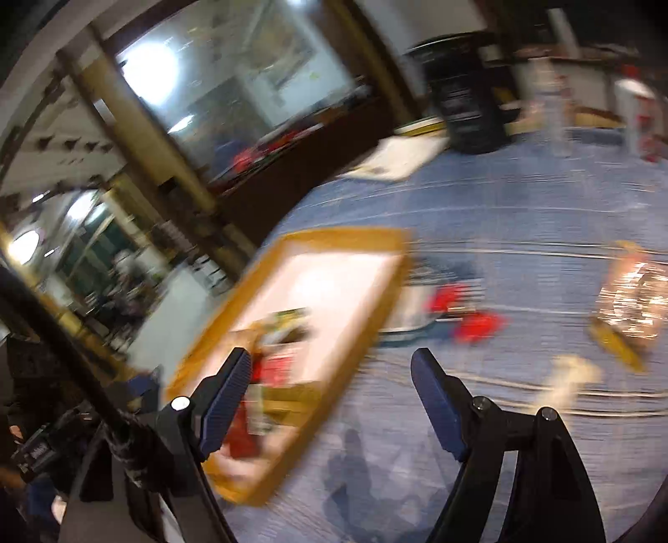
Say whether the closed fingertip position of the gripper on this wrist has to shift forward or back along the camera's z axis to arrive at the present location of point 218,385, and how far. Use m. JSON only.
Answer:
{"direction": "back", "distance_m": 0.040}

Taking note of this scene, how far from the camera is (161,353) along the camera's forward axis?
2273mm

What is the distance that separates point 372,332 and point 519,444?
18.7 cm

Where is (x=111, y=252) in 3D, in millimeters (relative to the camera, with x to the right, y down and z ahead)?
(-3630, -488, 3079)

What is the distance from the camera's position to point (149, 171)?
1082 millimetres

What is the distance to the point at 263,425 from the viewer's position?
0.695 ft

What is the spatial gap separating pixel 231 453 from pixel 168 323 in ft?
10.63

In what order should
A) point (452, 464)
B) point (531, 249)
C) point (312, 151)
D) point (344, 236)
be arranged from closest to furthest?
point (452, 464) → point (531, 249) → point (344, 236) → point (312, 151)

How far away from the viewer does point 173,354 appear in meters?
2.13

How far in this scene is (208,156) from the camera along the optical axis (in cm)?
119.3

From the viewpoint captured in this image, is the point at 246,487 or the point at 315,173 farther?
the point at 315,173

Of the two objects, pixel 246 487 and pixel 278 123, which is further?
pixel 278 123

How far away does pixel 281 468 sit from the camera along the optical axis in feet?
0.57

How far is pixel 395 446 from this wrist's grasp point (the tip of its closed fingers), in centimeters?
10.6

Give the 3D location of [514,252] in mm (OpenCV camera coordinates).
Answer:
(192, -31, 219)

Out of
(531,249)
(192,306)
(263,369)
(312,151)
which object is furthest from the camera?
(192,306)

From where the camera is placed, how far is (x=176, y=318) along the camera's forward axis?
105.52 inches

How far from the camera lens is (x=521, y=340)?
163 mm

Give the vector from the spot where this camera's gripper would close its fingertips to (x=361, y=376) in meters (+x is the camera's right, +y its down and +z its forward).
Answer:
(0.027, 0.050, 0.094)

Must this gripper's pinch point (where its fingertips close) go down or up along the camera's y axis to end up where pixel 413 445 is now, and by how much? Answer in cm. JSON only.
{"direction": "down", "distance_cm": 8.5}

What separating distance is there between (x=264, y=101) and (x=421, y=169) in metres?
1.29

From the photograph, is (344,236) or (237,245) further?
(237,245)

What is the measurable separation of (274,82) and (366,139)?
0.69 metres

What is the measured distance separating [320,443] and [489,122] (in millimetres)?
534

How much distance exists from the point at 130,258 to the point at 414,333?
474.8 cm

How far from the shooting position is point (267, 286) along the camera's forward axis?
16.17 inches

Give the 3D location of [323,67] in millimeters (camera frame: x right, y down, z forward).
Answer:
(-48, -1405, 1246)
